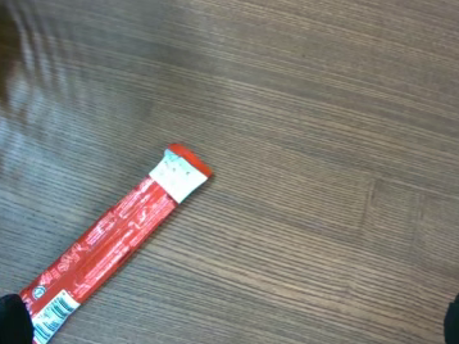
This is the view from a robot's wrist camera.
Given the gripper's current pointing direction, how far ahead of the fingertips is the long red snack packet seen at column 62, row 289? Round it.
12 centimetres in the pointing direction.
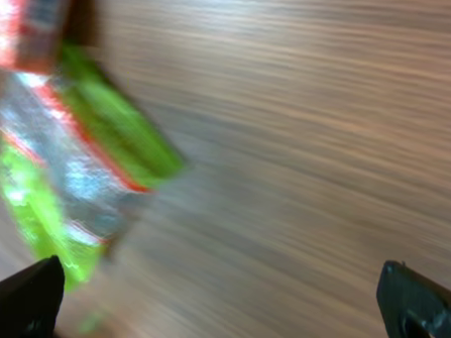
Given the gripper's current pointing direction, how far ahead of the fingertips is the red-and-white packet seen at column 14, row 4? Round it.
11 centimetres in the pointing direction.
